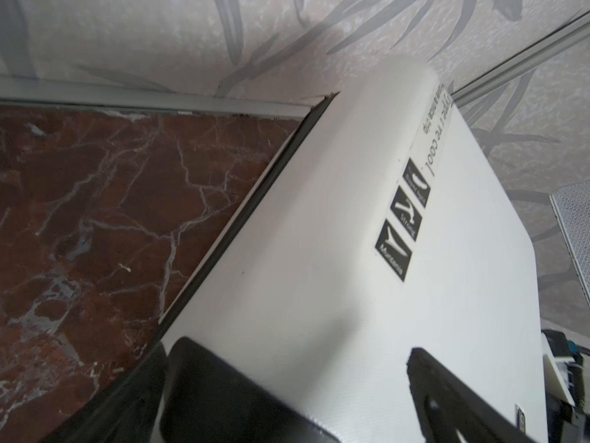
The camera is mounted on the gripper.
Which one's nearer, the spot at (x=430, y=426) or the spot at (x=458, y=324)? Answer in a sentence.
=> Of the two, the spot at (x=430, y=426) and the spot at (x=458, y=324), the one nearest the camera is the spot at (x=430, y=426).
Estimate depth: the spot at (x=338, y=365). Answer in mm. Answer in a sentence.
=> Seen from the camera, the spot at (x=338, y=365) lies at a depth of 105 mm.
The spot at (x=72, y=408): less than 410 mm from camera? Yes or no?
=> yes
